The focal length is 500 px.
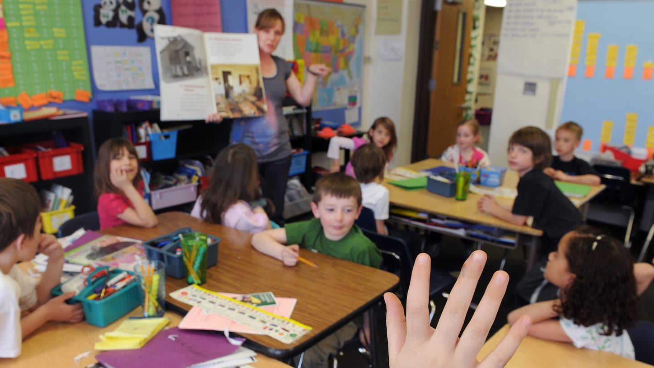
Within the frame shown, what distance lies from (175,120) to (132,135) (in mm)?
322

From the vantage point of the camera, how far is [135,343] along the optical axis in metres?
1.24

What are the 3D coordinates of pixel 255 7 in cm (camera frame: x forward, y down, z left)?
(429, -150, 61)

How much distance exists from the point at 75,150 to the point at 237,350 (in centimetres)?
232

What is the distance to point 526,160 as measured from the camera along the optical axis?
8.94 ft

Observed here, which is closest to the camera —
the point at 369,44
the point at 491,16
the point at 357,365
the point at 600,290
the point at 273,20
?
the point at 600,290

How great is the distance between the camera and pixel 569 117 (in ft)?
15.3

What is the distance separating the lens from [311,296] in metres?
1.54

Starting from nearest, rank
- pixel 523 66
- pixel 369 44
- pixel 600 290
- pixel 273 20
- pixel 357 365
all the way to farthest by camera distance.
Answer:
pixel 600 290 < pixel 357 365 < pixel 273 20 < pixel 523 66 < pixel 369 44

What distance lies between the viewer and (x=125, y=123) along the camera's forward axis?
3.38 m

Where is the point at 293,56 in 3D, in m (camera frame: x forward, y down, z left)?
(4.73, -1.19, 0.32)

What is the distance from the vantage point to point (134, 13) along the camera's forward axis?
137 inches

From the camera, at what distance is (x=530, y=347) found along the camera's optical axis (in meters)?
1.45

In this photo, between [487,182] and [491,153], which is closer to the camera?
[487,182]

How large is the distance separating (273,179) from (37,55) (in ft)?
5.35

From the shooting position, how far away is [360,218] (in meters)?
2.51

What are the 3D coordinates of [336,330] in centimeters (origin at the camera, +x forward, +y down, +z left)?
(140, 41, -3)

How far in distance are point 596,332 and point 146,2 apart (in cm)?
337

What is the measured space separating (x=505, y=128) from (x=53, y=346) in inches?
183

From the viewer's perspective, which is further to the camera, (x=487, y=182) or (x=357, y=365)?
(x=487, y=182)

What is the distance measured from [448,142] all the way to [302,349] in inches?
223

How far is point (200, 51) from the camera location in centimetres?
324

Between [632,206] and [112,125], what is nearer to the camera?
[112,125]
